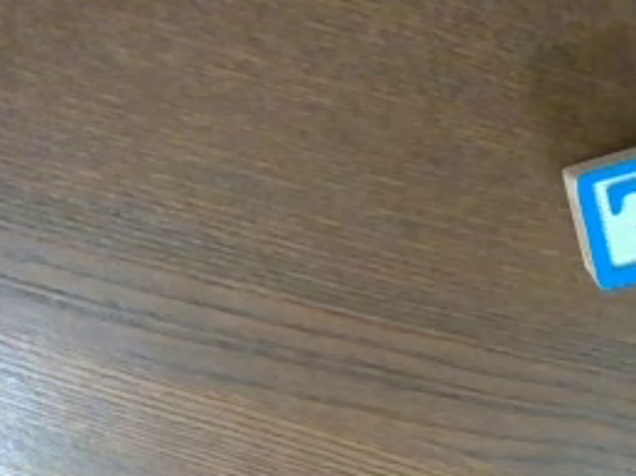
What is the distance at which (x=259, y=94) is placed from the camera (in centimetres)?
23.6

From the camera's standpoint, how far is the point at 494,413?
235 millimetres

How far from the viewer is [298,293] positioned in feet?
0.795

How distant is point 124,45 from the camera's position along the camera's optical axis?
0.243 meters

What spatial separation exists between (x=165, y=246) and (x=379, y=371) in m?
0.074

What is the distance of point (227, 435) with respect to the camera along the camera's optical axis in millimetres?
254

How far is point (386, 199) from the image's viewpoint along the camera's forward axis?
0.764 ft

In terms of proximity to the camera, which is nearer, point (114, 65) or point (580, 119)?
point (580, 119)

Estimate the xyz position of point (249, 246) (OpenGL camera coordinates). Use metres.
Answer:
(-0.019, -0.003, -0.244)

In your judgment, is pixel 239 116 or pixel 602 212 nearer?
pixel 602 212

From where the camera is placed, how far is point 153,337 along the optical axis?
25.4 centimetres

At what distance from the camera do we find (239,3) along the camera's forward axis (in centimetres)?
23.4

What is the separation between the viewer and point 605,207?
191 mm

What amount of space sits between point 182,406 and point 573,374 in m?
0.121

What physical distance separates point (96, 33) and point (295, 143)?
0.065 meters

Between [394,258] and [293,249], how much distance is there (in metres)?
0.030

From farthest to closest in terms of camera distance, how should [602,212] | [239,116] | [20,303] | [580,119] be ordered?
[20,303] > [239,116] > [580,119] > [602,212]

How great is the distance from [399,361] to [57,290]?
10.7 cm

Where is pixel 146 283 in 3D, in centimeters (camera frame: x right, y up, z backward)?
(-5.1, -1.4, -25.2)

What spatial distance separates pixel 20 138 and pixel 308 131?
0.087 metres

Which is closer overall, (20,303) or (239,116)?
(239,116)

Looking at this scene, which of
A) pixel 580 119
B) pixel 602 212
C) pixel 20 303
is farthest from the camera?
pixel 20 303

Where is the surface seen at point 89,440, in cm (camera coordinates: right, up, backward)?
(-7.2, -6.5, -26.4)
